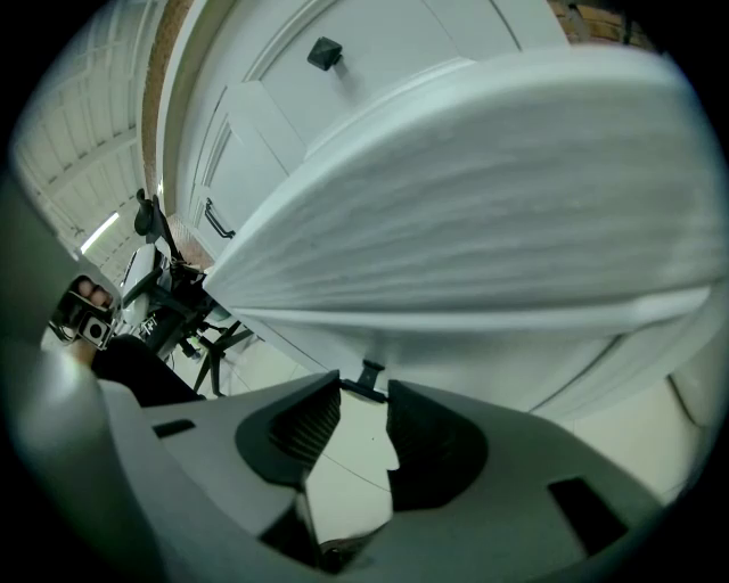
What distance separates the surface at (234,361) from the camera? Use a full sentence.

The estimated depth of the surface at (234,361) from the camera is 0.886 meters.

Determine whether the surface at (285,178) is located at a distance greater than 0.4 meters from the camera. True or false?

false

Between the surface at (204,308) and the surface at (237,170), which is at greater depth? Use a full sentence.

Between the surface at (204,308) and the surface at (237,170), the greater distance from the camera belongs to the surface at (204,308).

